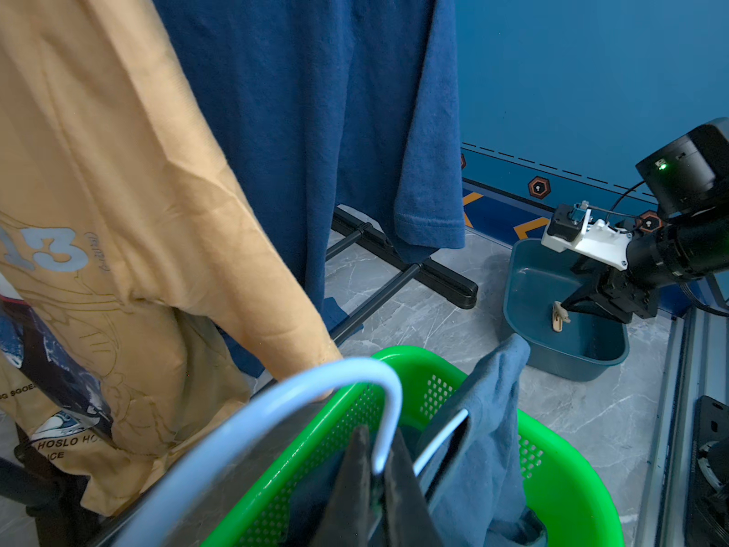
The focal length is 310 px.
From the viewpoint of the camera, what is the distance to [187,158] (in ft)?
0.33

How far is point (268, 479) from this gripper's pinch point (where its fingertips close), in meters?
0.24

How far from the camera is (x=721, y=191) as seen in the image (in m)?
0.25

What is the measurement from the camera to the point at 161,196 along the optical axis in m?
0.14

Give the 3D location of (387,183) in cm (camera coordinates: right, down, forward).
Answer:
(2.0, -7.5, 26.9)

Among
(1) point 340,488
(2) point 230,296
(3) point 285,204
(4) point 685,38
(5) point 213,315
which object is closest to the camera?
(1) point 340,488

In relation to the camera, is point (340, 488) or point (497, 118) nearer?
point (340, 488)

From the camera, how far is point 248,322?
142mm

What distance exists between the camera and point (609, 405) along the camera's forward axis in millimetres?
412

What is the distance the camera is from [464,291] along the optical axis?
21.10 inches

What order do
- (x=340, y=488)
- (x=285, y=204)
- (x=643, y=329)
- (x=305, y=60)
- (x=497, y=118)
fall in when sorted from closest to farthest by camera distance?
1. (x=340, y=488)
2. (x=305, y=60)
3. (x=285, y=204)
4. (x=643, y=329)
5. (x=497, y=118)

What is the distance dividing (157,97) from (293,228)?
0.743ft

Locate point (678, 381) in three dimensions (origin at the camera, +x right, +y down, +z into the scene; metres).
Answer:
(0.466, 0.150, 0.434)

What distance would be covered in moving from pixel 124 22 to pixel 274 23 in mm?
159

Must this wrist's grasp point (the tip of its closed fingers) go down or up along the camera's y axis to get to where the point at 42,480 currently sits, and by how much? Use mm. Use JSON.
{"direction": "down", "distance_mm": 148}

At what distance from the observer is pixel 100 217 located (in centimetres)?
14.3

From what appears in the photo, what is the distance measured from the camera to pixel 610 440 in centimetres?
38.3

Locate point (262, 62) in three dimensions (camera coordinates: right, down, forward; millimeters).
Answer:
(-74, -145, 226)

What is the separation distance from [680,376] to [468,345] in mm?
313

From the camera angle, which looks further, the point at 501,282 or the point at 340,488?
the point at 501,282

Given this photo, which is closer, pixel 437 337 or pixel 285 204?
pixel 285 204

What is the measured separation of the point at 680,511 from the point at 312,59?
562 mm

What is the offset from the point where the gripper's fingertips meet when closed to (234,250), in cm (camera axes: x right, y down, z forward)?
(-5.4, -5.7, 2.4)

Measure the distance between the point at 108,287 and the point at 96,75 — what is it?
0.13m

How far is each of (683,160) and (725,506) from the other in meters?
0.36

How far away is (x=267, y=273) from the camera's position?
0.13 meters

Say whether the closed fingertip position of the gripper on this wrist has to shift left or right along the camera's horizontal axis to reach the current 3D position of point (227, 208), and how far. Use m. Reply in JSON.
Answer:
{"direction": "left", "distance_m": 0.053}
